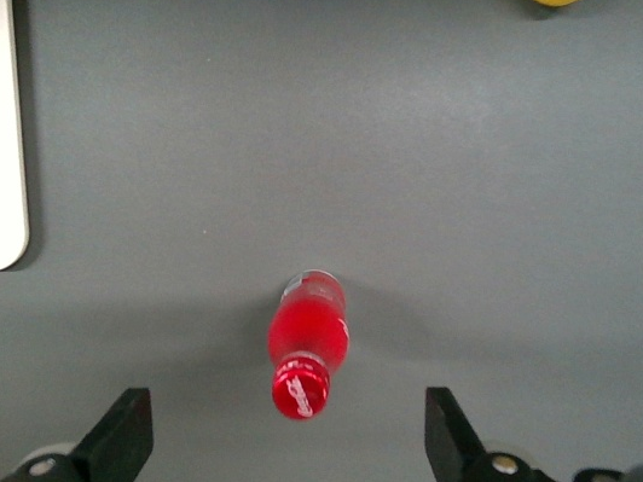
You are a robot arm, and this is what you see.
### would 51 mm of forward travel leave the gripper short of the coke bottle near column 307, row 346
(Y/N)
Y.

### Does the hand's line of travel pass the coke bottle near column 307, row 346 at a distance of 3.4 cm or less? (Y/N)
Y.

